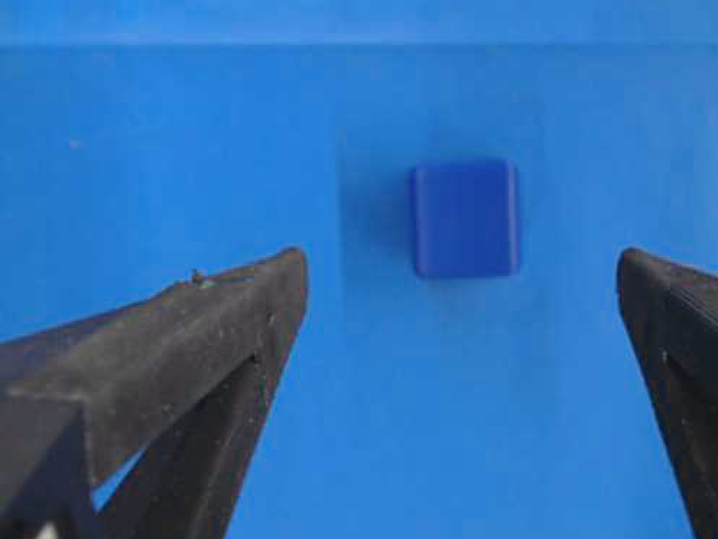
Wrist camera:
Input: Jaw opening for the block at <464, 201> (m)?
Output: About 0.037 m across.
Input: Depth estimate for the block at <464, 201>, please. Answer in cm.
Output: It's roughly 32.5 cm from the lens.
